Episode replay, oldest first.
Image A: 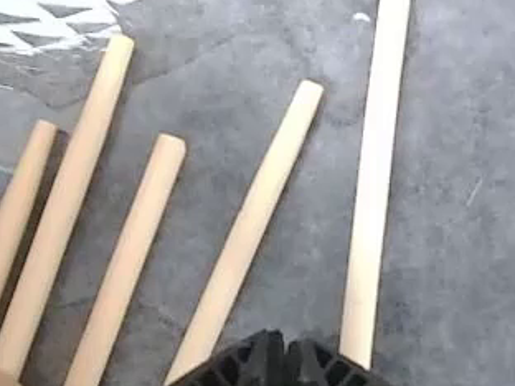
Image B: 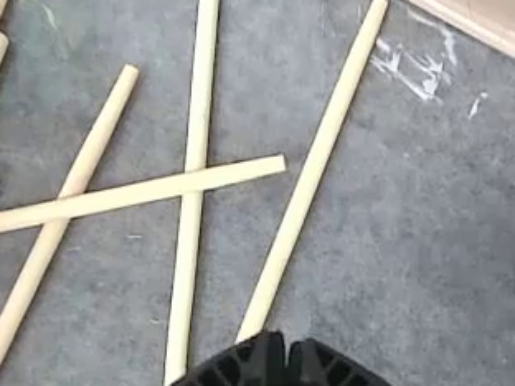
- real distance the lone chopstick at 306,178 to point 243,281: 3 centimetres
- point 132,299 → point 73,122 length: 5 centimetres
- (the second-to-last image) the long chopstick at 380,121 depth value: 14 centimetres
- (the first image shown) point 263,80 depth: 15 centimetres
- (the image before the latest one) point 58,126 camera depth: 15 centimetres
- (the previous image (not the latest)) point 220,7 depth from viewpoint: 15 centimetres
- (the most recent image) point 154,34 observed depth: 23 centimetres
